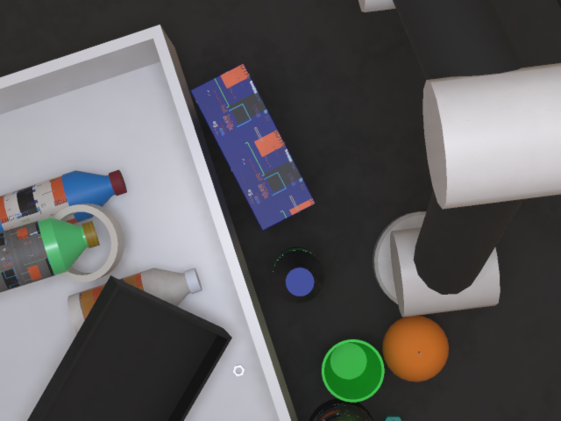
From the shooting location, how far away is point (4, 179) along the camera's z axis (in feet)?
4.586

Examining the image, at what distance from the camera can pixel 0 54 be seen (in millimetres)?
1401

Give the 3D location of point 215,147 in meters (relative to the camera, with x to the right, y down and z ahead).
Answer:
(-0.083, -0.079, 1.401)

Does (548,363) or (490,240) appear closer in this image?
(490,240)

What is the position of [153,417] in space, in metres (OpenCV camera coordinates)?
(-0.150, 0.246, 1.311)

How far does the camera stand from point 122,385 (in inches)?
50.49

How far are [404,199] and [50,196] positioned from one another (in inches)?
17.34

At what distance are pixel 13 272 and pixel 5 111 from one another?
0.242 m

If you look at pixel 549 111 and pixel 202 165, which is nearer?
pixel 549 111

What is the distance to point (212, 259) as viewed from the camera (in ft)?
4.585

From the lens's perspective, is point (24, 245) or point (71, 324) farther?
point (71, 324)

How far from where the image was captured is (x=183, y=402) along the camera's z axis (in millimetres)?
1309

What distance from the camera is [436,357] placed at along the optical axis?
4.365ft

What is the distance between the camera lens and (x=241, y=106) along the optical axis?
1171mm

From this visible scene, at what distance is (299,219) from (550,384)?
0.380 meters

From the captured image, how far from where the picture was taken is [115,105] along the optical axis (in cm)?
139.8

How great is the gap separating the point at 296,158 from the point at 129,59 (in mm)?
247
